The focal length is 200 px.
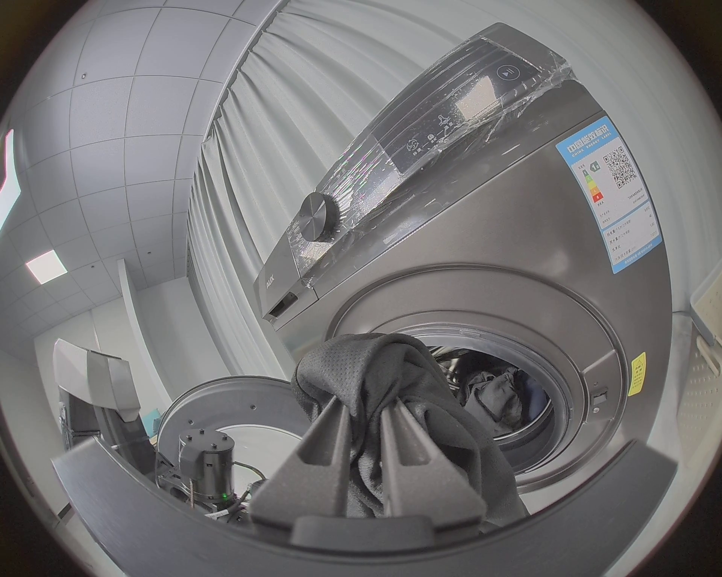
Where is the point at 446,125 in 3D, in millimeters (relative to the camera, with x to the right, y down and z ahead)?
(67, -129, 120)

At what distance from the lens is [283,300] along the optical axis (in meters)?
0.329

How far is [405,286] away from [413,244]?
4.8 cm

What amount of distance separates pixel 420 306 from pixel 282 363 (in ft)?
4.112

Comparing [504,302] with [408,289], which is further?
[408,289]

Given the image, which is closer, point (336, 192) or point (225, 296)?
point (336, 192)

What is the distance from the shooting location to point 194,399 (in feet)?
0.803

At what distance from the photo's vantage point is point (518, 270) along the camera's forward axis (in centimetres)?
13.5

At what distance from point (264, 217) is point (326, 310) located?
1089mm

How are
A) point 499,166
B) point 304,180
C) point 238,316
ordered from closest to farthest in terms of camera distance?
point 499,166, point 304,180, point 238,316

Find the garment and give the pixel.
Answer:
[392,376]

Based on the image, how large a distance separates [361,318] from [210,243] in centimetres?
183.5

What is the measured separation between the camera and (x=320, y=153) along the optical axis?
0.792 metres

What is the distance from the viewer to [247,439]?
252mm

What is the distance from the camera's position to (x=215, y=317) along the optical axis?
193.1 centimetres

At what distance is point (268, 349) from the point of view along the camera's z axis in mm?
1233

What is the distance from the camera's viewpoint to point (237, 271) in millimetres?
1231

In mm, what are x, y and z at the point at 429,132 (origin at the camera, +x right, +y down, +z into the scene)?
(56, -128, 129)
